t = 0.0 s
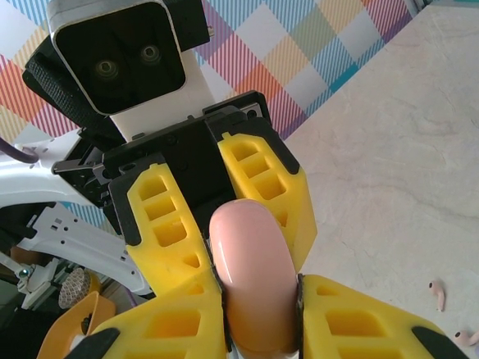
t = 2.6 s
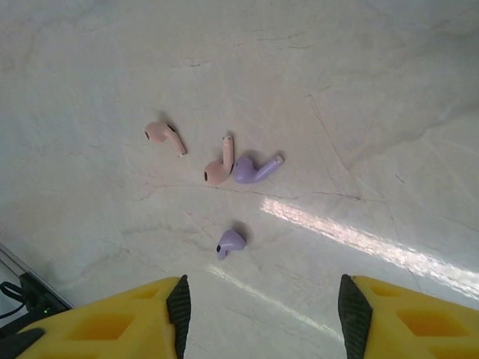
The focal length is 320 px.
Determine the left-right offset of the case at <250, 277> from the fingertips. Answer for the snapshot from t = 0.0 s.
0.003 metres left.

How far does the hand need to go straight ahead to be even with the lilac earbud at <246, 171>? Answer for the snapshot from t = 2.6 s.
Roughly 0.103 metres.

